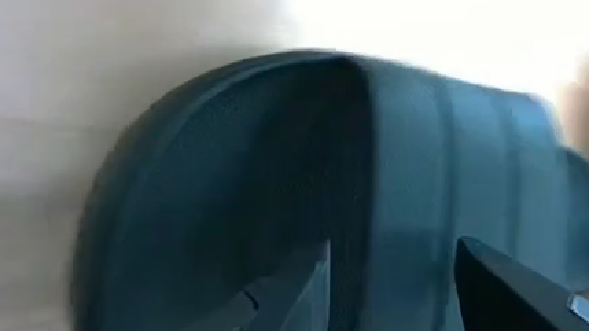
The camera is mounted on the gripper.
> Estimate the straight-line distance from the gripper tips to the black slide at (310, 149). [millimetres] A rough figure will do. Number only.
38
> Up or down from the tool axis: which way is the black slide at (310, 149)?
up
